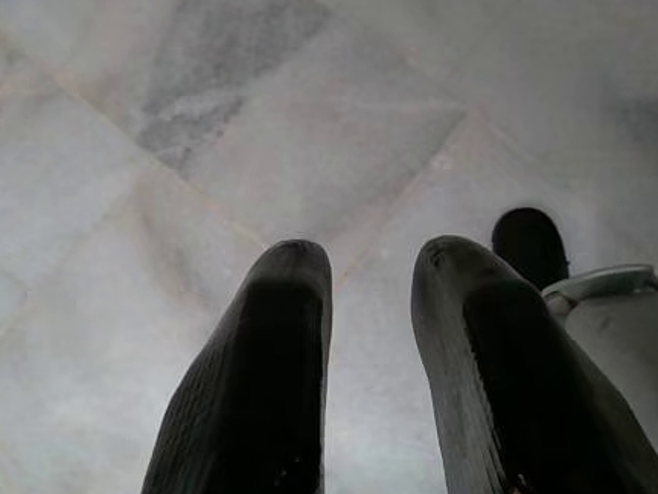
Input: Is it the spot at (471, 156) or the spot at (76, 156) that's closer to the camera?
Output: The spot at (471, 156) is closer to the camera.
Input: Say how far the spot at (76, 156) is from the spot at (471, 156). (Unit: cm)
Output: That's roughly 47.4 cm.
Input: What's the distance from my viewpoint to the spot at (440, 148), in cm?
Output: Estimated at 65.0 cm.
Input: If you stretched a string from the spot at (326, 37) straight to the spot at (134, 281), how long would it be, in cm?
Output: Around 36.4 cm, point to point.
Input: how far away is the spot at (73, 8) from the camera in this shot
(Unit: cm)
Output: 75.4 cm.
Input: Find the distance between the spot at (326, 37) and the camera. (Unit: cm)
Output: Depth: 67.3 cm.
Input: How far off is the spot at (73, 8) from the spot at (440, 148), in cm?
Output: They're about 49.2 cm apart.
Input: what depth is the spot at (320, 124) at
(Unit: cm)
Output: Around 67.8 cm.
